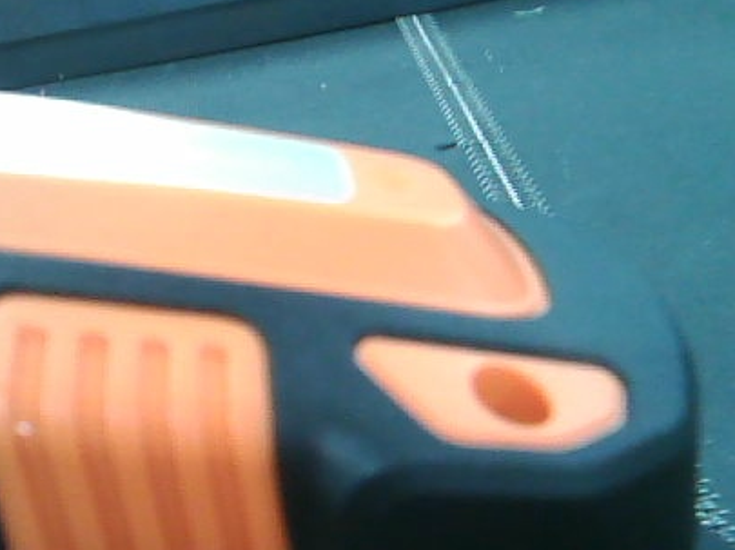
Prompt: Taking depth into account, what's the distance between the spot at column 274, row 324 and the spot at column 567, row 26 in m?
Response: 0.68 meters

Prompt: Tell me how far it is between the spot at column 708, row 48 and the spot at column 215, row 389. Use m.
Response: 0.65 meters

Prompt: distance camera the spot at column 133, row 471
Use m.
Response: 0.06 meters

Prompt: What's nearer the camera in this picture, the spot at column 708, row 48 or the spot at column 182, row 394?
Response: the spot at column 182, row 394

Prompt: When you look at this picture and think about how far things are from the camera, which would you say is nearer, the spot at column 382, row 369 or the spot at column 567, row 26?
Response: the spot at column 382, row 369

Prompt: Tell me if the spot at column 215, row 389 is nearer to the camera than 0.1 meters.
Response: yep

